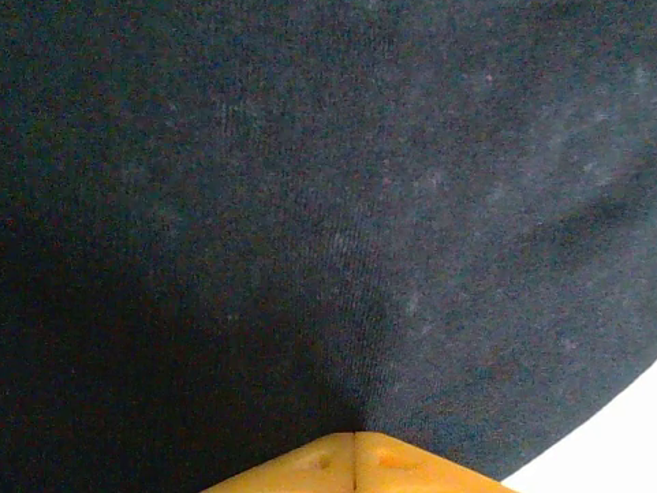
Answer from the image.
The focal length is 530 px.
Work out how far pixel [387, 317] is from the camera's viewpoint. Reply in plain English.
I'd say 9.6 centimeters.
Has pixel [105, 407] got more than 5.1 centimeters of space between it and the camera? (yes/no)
yes
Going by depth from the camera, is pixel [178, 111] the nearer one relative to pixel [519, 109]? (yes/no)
yes
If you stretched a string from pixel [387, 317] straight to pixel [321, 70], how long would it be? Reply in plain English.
About 4.4 centimeters.
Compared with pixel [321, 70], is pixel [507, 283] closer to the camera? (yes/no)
no
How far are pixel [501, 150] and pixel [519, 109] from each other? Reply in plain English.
approx 0.8 centimeters
